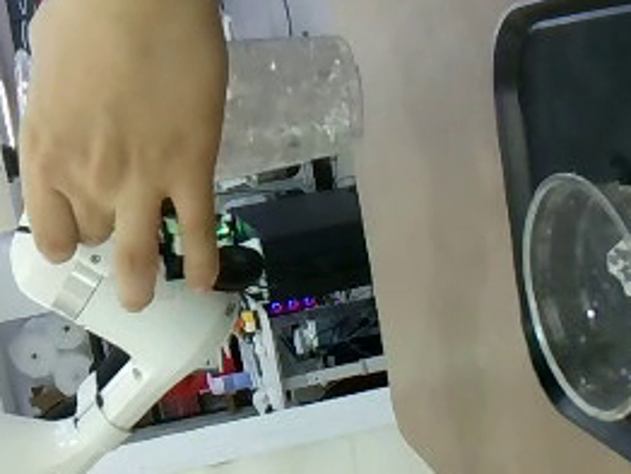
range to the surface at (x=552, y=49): 19.7 inches
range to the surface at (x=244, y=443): 77.2 inches
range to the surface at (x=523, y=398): 25.2 inches
